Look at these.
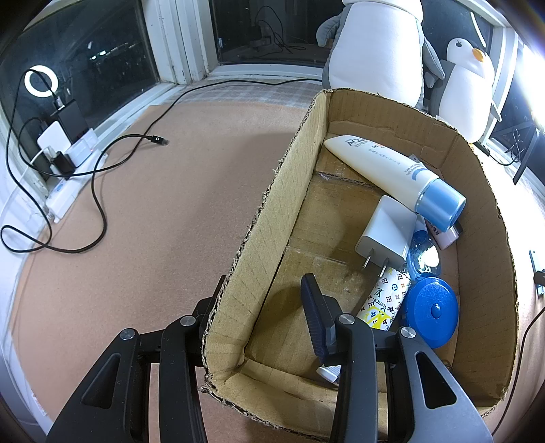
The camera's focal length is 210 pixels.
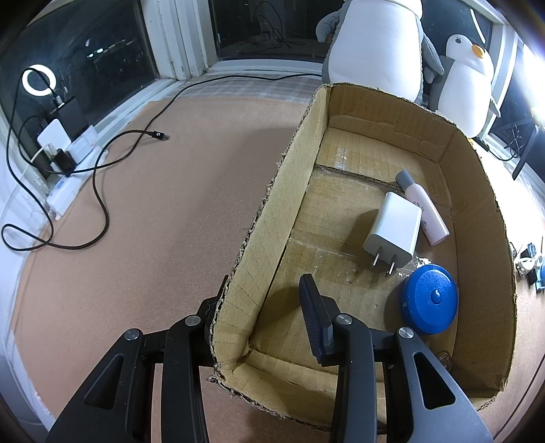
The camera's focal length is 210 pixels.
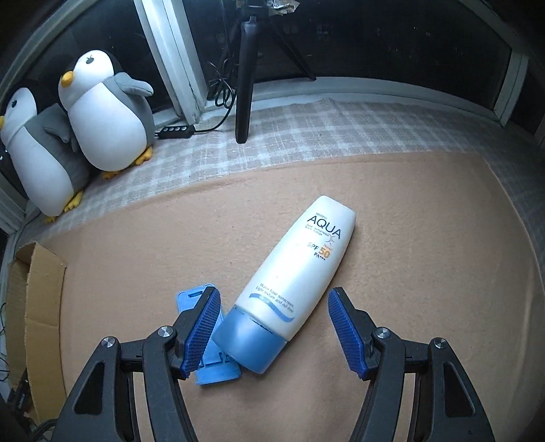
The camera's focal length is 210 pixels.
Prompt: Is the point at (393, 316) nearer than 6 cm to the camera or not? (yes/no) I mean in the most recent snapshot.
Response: no

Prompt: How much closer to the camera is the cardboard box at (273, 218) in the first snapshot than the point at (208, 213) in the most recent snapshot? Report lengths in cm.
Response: 9.1

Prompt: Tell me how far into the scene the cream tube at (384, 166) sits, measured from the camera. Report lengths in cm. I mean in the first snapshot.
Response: 13.8

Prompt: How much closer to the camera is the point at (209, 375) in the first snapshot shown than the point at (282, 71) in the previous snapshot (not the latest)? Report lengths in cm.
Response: 30.5

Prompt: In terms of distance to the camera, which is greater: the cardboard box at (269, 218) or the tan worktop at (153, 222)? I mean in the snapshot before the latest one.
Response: tan worktop

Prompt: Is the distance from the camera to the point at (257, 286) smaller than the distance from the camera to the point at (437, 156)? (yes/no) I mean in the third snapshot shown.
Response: yes

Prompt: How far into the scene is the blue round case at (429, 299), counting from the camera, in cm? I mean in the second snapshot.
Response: 9.9

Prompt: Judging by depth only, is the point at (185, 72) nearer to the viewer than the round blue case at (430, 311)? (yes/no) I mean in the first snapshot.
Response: no

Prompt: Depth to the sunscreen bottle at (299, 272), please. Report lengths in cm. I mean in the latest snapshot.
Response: 13.3

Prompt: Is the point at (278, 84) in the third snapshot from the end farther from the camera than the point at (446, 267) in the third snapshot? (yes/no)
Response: yes

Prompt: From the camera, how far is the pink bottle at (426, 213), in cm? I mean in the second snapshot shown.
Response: 13.3

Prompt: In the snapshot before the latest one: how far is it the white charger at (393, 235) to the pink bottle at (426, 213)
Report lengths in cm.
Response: 4.9

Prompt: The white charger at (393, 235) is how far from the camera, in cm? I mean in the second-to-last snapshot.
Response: 12.0

